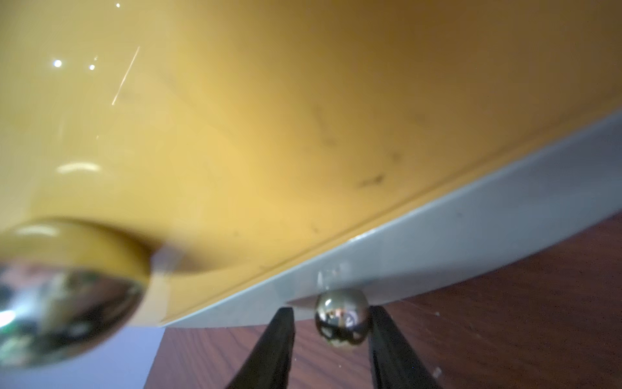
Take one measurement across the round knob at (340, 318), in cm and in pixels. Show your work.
True span: about 2.0 cm
Opposite edges: (315, 320), (370, 316)
Span in pixels = sqrt((370 - 315)^2 + (320 - 316)^2) = 55 px
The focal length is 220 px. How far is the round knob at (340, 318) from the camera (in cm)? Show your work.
Distance from the camera = focal length * true span / span in pixels = 220 * 2.0 / 55 = 8.0 cm
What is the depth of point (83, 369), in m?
0.355
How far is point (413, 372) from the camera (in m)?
0.060
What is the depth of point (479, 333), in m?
0.101
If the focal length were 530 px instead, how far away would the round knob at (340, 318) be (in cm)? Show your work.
Distance from the camera = focal length * true span / span in pixels = 530 * 2.0 / 55 = 19.3 cm
